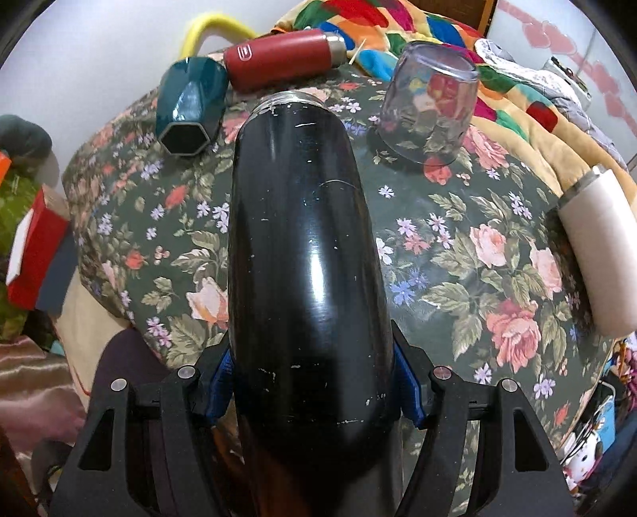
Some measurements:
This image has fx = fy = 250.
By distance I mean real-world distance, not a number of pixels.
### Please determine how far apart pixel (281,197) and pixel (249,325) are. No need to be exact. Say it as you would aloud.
forty-five millimetres

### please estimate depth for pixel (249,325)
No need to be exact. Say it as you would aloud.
seventy-six millimetres

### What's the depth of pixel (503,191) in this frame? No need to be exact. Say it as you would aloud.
one hundred fifty-five millimetres

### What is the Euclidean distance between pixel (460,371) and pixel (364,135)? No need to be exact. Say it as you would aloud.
one hundred eighty-seven millimetres

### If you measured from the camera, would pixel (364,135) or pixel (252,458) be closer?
pixel (252,458)

